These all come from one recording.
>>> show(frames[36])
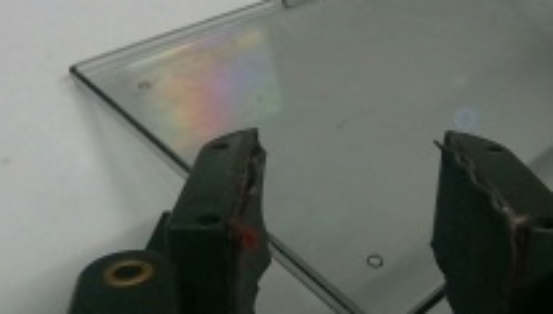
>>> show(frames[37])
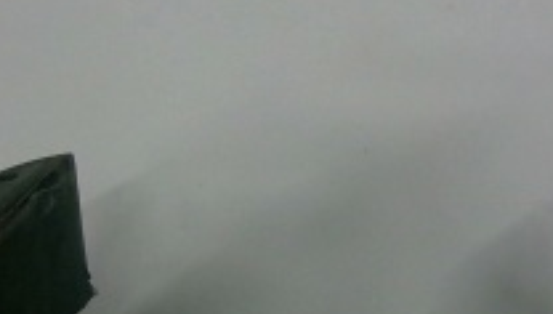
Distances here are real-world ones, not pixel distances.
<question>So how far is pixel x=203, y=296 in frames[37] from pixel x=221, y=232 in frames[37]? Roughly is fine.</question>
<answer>Around 14 mm, point to point.</answer>
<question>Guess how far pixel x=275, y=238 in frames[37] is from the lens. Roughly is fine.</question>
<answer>Looks like 118 mm.</answer>
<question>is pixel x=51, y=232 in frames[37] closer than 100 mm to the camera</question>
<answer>yep</answer>
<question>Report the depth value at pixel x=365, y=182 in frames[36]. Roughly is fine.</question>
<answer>That's 168 mm.</answer>
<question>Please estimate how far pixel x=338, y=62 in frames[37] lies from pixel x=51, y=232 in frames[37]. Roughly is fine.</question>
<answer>I'd say 84 mm.</answer>
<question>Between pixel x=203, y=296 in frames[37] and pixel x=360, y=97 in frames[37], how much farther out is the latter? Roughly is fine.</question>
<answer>That's about 24 mm.</answer>
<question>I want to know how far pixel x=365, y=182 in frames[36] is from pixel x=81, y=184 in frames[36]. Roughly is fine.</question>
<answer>I get 79 mm.</answer>
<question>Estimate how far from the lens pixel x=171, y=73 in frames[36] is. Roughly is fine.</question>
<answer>Close to 184 mm.</answer>
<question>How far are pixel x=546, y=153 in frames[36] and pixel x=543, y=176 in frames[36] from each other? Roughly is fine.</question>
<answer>It's about 11 mm.</answer>
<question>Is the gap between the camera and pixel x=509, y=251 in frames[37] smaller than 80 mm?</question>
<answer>nope</answer>
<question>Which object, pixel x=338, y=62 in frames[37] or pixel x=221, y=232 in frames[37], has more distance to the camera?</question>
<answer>Pixel x=338, y=62 in frames[37], it's more distant.</answer>
